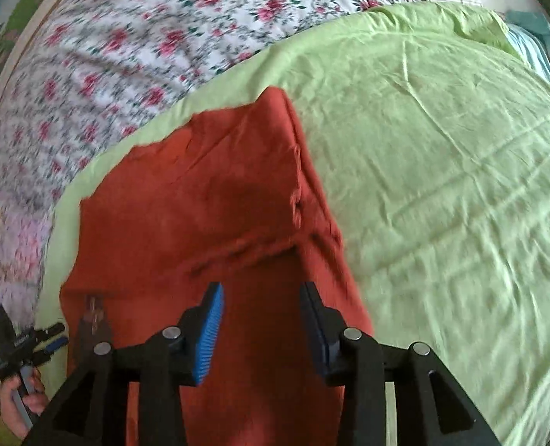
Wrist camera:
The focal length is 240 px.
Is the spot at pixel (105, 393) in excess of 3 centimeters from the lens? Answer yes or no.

Yes.

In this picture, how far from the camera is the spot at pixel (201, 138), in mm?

~317 millimeters.

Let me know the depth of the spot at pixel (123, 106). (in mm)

~351 millimeters.

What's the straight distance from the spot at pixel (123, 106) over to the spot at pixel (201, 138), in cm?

~21 centimeters.

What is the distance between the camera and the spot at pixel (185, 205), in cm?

~27 centimeters.

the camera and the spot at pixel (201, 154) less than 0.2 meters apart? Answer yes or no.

No.

